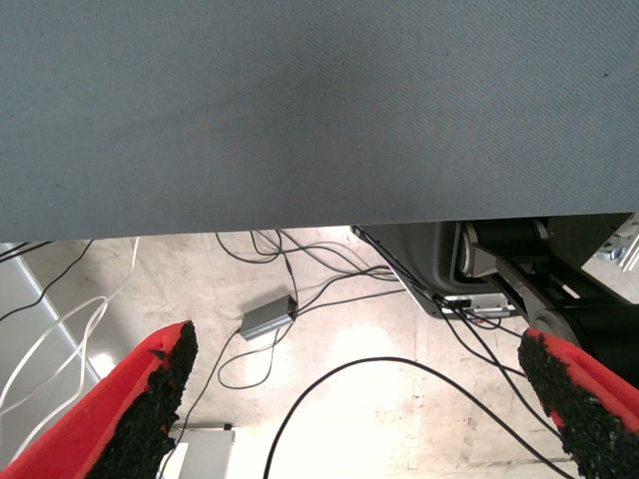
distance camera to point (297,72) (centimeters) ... 15.9
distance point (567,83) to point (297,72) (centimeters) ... 11.2
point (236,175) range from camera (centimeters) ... 18.4
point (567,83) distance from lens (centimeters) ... 16.0
